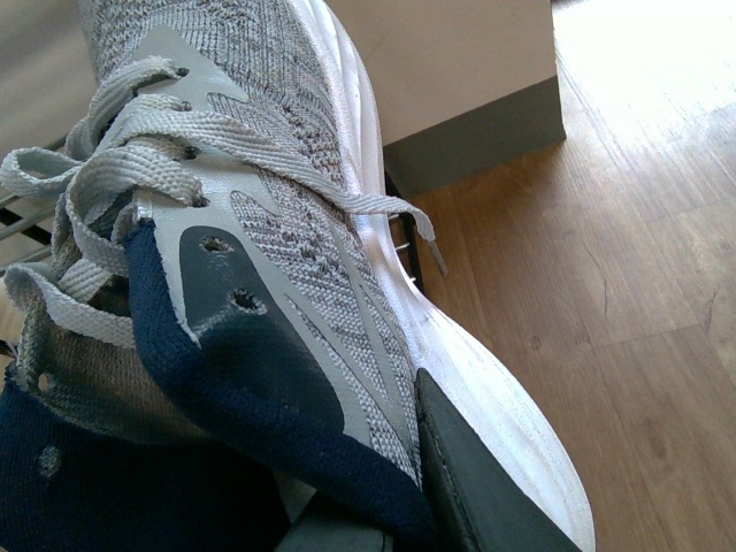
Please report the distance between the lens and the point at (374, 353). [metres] 0.083 metres, roughly.
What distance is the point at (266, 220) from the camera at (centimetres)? Somewhere near 8.6 centimetres.
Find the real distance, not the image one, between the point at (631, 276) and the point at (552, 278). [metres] They're about 0.089 metres apart.
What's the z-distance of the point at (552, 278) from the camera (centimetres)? 57.9 centimetres from the camera.
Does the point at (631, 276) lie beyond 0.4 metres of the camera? yes
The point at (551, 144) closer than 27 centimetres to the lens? no
